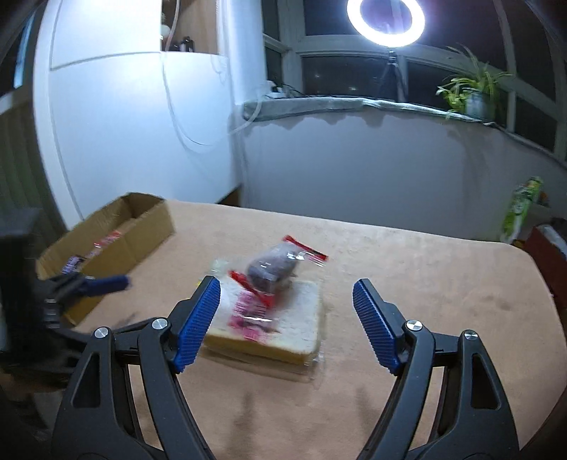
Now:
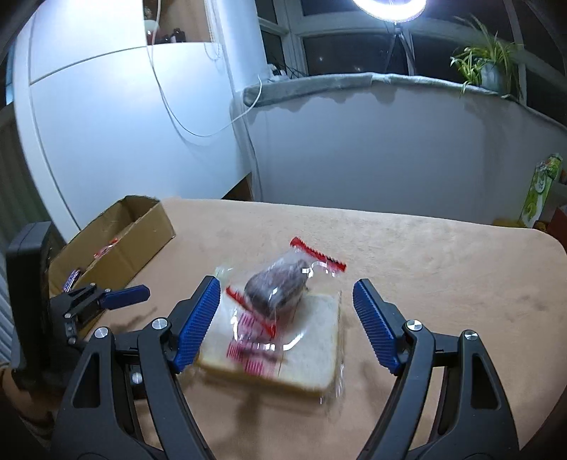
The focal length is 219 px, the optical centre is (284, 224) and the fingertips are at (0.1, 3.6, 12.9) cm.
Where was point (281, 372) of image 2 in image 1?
[273, 339]
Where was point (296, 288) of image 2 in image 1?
[288, 271]
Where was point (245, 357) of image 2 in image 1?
[243, 326]
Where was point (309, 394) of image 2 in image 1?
[296, 356]
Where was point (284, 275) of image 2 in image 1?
[279, 260]
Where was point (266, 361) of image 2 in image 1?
[261, 330]
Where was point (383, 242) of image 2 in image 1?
[360, 247]
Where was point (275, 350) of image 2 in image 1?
[268, 321]
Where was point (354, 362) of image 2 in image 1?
[332, 339]
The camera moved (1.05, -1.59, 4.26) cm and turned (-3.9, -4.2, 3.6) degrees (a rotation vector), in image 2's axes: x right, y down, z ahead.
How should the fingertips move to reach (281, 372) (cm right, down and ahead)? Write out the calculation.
Match in image 1: (273, 339)
Lens distortion: too large to triangulate
Estimated depth: about 11.8 cm
Right of the camera: about -0.2 cm
Down from the camera: about 9.6 cm
From the fingertips = (right, down, depth) - fingertips = (-0.2, 9.6, 11.8) - (0.1, 3.6, 12.9) = (-0.3, 6.0, -1.1) cm
Would the fingertips close on that exact spot? no
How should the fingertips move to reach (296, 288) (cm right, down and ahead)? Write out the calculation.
Match in image 1: (288, 271)
Lens distortion: small
Without the rotation = (288, 271) rotated by (3.9, 4.2, -3.6) degrees = (306, 255)
Shift in y = 255 - 288 = -33 px
Pixels from centre = 255 - 224 = 31 px
Depth = (focal length * move down - pixels from centre * move ahead) / shift = (219 * (-1.59) - 31 * 4.26) / (-33) = (-348.21 - 132.06) / (-33) = -480.27 / (-33) = 14.6 cm
Right of the camera: about 0.8 cm
Down from the camera: about 4.4 cm
From the fingertips = (right, down, depth) - fingertips = (0.8, 4.4, 14.6) - (0.1, 3.6, 12.9) = (0.7, 0.8, 1.7) cm
Would the fingertips close on that exact spot? maybe
